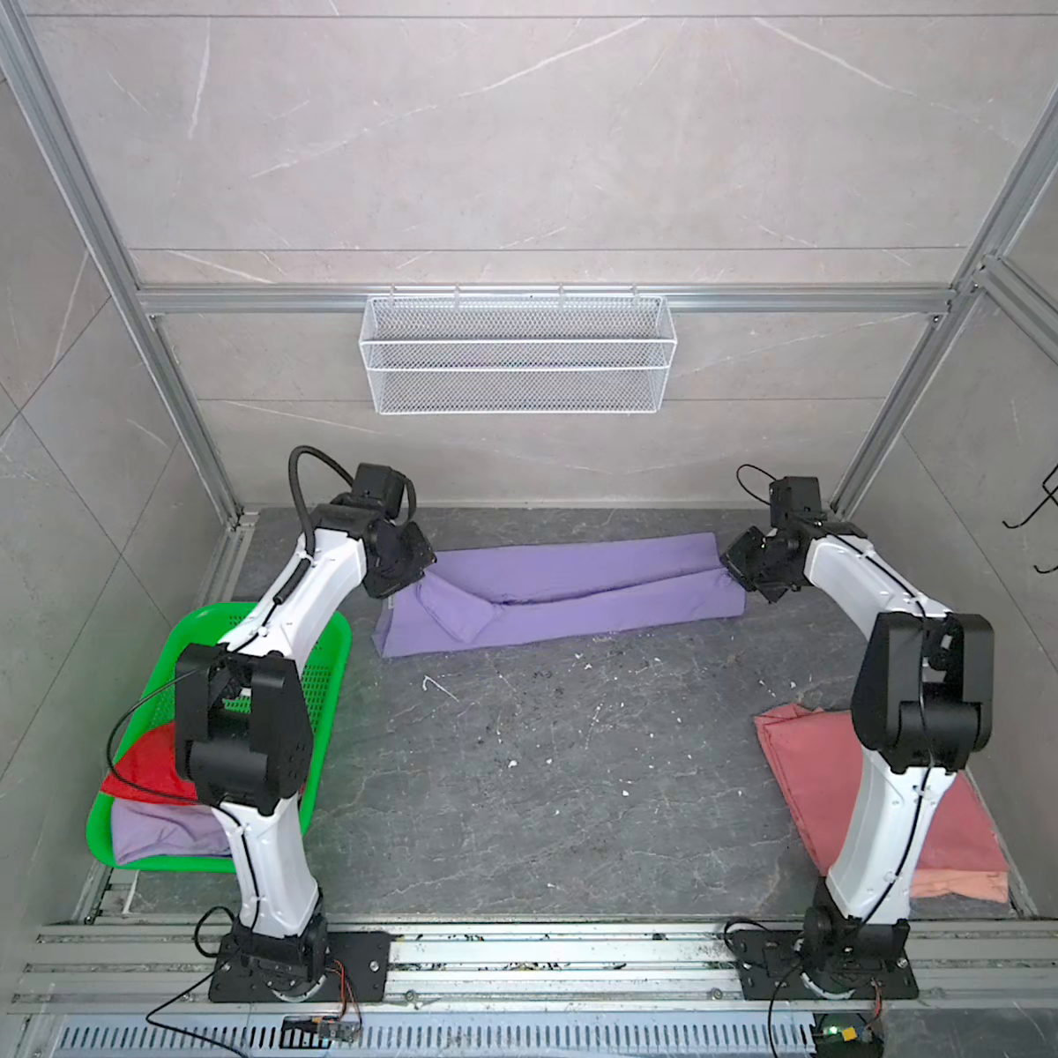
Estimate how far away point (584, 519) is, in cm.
122.1
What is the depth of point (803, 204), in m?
0.847
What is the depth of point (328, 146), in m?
0.790
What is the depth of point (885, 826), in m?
0.601
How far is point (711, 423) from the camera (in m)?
1.118
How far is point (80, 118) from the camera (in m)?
0.771
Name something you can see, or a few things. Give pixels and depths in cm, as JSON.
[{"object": "aluminium rail base", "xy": [88, 995], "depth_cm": 73.9}, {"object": "white wire mesh shelf", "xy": [615, 361], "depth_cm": 89.8}]
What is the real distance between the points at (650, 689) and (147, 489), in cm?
84.2
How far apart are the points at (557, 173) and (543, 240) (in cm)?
8.4
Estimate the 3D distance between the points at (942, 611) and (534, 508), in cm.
74.8
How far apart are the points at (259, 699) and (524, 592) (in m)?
0.615
